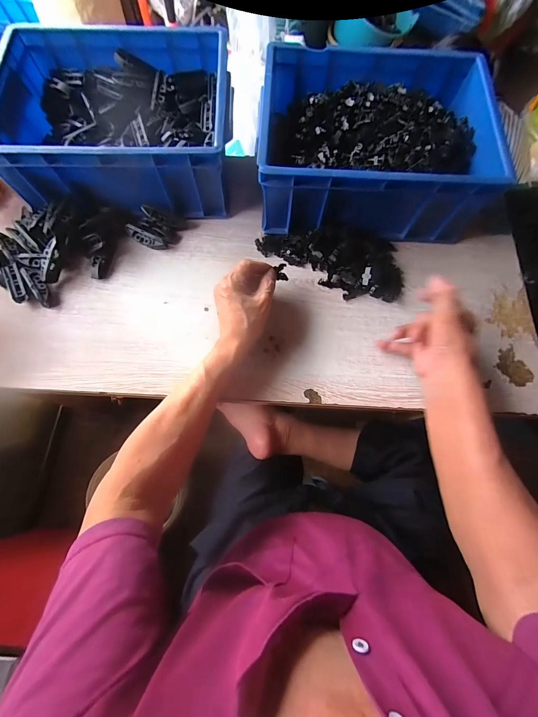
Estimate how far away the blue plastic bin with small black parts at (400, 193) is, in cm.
47.6
